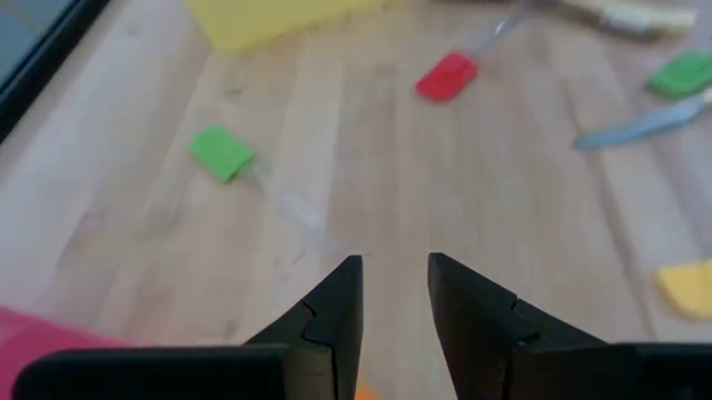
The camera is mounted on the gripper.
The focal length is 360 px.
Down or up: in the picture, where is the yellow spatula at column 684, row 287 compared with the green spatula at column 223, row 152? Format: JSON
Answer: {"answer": "down"}
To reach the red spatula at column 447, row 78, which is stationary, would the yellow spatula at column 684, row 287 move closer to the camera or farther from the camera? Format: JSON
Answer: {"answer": "farther"}
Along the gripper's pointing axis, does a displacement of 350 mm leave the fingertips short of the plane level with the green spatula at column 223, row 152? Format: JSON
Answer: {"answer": false}
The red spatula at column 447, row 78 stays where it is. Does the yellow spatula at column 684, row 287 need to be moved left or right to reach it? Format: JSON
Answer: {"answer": "left"}
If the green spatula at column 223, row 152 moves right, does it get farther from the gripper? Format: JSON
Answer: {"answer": false}
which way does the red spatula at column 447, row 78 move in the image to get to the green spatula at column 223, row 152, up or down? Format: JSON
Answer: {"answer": "down"}
